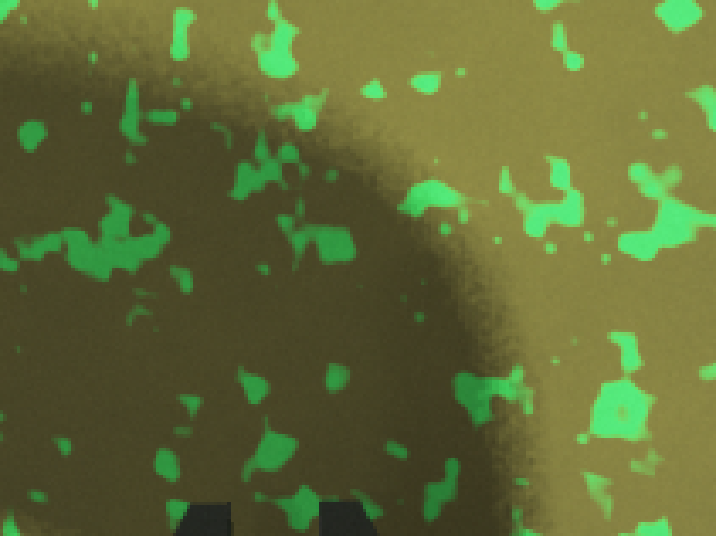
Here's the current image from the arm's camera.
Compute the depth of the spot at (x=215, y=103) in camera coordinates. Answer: 16.2cm
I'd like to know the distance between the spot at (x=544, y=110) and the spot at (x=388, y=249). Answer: 2.5cm
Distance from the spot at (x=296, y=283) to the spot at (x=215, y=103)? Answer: 2.5cm
